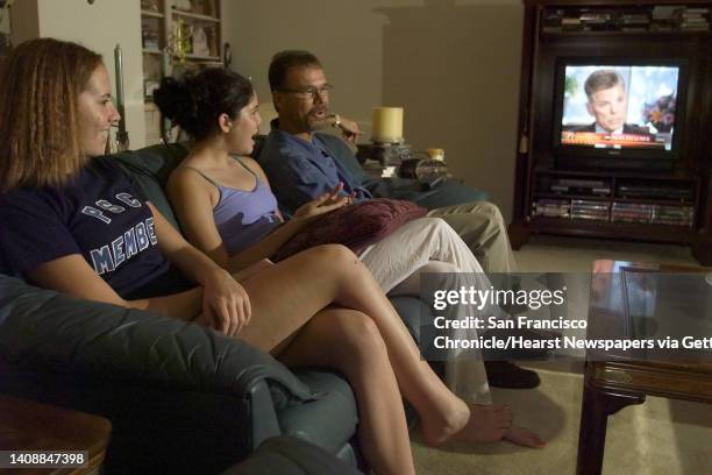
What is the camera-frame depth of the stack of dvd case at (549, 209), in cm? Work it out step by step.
Edge pixels: (532, 206), (570, 209)
Physical size across the view ≈ 23.8 cm
Apparent size = √((570 - 532)² + (209 - 206)²) = 38 px
Focal length ≈ 680 px
Distance from the camera = focal length · physical size / apparent size = 680 · 23.8 / 38 = 425.9 cm
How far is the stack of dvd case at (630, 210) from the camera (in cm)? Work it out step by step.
Edge pixels: (611, 211), (654, 213)
Physical size across the view ≈ 25.6 cm
Apparent size = √((654 - 611)² + (213 - 211)²) = 43 px
Distance from the camera = focal length · physical size / apparent size = 680 · 25.6 / 43 = 404.8 cm
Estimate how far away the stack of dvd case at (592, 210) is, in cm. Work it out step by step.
Edge pixels: (570, 208), (609, 211)
Physical size across the view ≈ 24.1 cm
Apparent size = √((609 - 570)² + (211 - 208)²) = 39 px
Distance from the camera = focal length · physical size / apparent size = 680 · 24.1 / 39 = 420.2 cm
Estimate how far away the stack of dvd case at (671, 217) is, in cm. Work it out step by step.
Edge pixels: (654, 214), (694, 217)
Physical size across the view ≈ 23.4 cm
Apparent size = √((694 - 654)² + (217 - 214)²) = 40 px
Distance from the camera = focal length · physical size / apparent size = 680 · 23.4 / 40 = 397.8 cm
